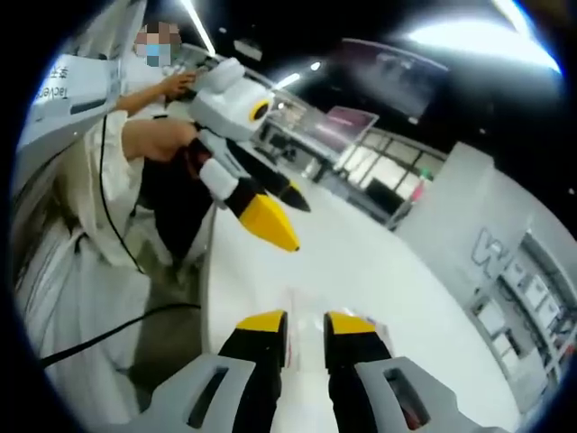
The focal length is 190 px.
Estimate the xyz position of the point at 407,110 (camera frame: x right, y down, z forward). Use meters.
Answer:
(0.391, -0.417, 0.528)

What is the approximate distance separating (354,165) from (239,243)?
5.047 meters

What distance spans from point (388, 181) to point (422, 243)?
1.920 m

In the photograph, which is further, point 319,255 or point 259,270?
point 319,255

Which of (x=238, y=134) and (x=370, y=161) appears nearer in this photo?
(x=238, y=134)

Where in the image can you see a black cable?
(98, 339)

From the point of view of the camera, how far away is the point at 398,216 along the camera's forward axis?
8.763 feet

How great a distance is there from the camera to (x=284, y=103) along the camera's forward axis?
469.6 cm

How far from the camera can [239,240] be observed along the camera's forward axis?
192 mm

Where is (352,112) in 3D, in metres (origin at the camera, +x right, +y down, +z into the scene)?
(0.231, -0.497, 0.721)

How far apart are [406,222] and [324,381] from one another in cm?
306.9

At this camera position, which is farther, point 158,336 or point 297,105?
point 297,105

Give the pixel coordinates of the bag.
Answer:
[387, 339]

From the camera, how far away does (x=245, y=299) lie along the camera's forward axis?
0.137m

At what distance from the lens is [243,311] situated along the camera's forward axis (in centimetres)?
12.6

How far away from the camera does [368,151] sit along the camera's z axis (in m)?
4.498

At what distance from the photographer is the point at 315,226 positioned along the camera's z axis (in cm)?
36.6

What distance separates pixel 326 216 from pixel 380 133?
4.916 metres

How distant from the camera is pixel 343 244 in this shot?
38.1cm
